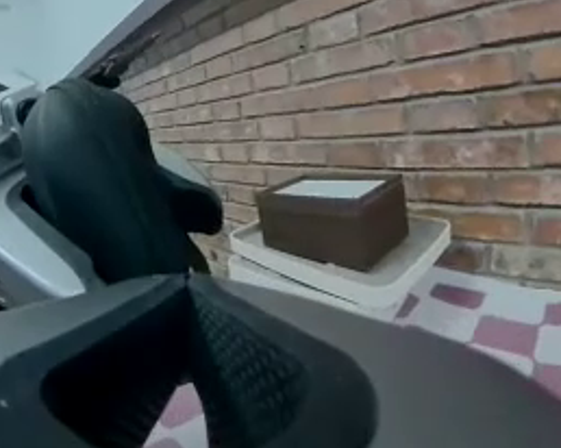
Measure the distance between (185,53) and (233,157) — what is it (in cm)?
35.3

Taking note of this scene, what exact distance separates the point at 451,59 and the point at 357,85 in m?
0.171

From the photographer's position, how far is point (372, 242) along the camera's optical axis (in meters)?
0.466

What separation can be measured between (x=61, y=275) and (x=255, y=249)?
469mm

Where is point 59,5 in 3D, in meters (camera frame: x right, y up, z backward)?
(-1.094, 1.057, -1.152)

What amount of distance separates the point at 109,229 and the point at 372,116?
0.553 meters

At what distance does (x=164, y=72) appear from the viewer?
0.969 meters

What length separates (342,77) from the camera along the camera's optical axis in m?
0.577

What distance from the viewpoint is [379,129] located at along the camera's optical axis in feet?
1.891

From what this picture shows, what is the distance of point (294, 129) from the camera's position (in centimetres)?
70.2

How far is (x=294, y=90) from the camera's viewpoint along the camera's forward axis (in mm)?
660

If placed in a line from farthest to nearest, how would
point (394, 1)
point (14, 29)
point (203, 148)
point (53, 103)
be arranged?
point (14, 29) → point (203, 148) → point (394, 1) → point (53, 103)

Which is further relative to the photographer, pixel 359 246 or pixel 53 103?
pixel 359 246

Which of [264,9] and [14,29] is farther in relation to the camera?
[14,29]

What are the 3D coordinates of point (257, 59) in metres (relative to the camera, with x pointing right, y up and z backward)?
(-0.041, 0.369, -0.689)

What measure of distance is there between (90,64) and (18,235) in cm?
150.2

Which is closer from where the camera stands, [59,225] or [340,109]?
[59,225]

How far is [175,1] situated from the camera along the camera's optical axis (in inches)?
31.21

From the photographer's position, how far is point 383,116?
1.838 feet

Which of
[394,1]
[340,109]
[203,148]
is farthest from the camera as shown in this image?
[203,148]

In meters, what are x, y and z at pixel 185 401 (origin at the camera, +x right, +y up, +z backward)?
(-0.110, -0.234, -0.417)

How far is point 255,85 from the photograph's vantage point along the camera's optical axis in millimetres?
726

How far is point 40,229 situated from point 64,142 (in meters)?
0.038
